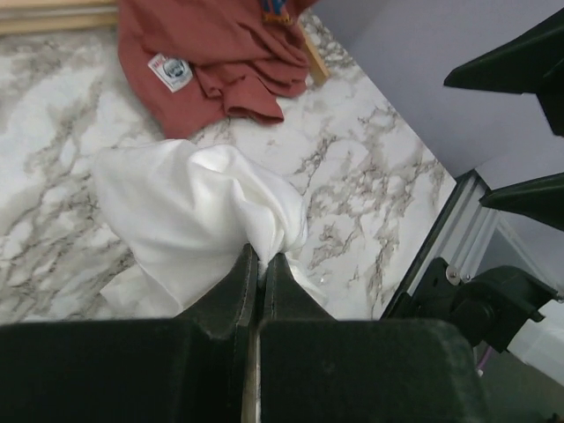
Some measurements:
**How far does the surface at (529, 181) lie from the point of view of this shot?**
About 18.8 cm

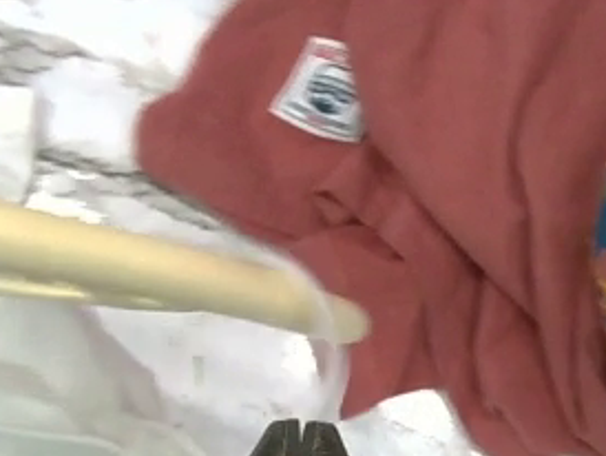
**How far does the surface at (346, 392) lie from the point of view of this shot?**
About 35.4 cm

